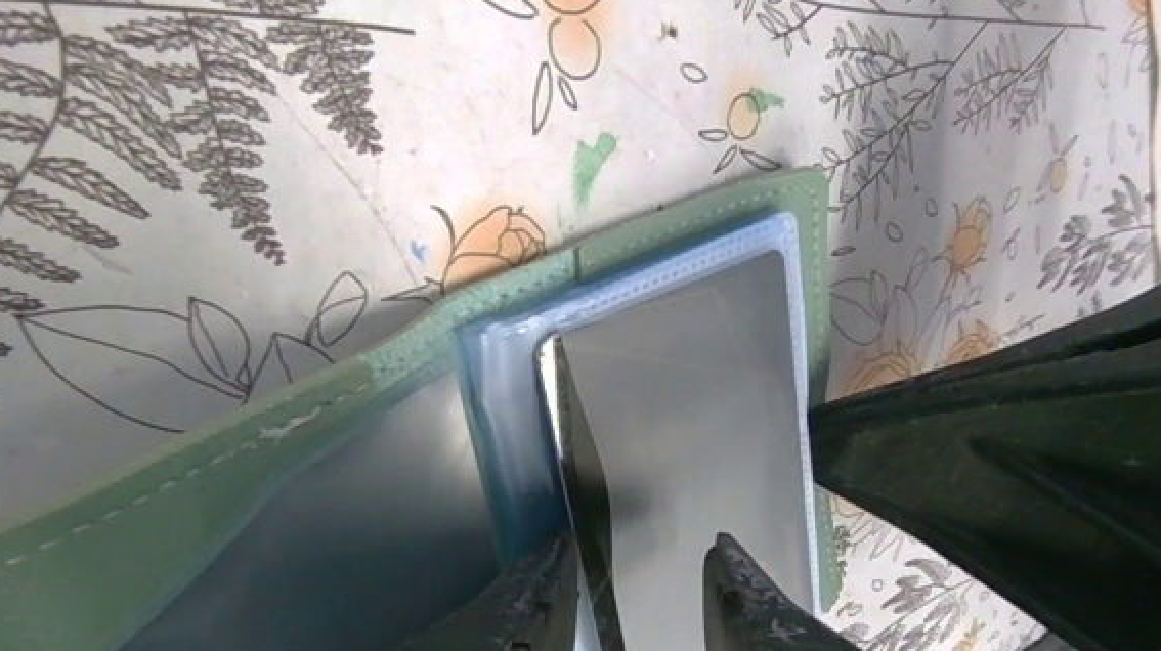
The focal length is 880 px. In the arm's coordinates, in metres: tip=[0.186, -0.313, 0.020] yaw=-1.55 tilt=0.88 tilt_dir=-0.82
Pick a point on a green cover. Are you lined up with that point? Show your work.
Green cover: pixel (13, 604)
Spot straight below the gripper: (617, 541)
Gap right in the picture ≈ -0.084 m
Gap up in the picture ≈ 0.015 m (as if seen from straight overhead; perspective puts the point's pixel below the landing spot)
Picture right, in the arm's axes = (cos(yaw), sin(yaw)) = (cos(-1.55), sin(-1.55)) = (0.021, -1.000)
Picture up, in the arm's axes = (-sin(yaw), cos(yaw)) = (1.000, 0.021)
Move = gap right × picture right + gap up × picture up = -0.084 × (0.021, -1.000) + 0.015 × (1.000, 0.021) = (0.013, 0.084) m
Goal = tip + move = (0.186, -0.313) + (0.013, 0.084) = (0.199, -0.229) m
Length of the move = √(0.013² + 0.084²) = 0.085 m
Lined up (within 0.02 m)? 0.085 ≥ 0.02, so no
